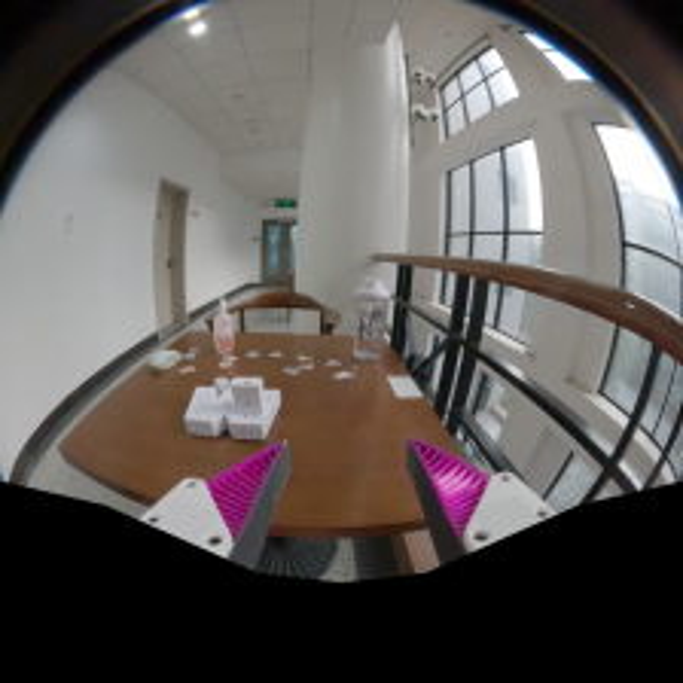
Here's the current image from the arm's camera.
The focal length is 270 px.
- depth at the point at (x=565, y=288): 0.29 meters
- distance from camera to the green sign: 6.33 meters
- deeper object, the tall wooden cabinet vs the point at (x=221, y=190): no tall wooden cabinet visible
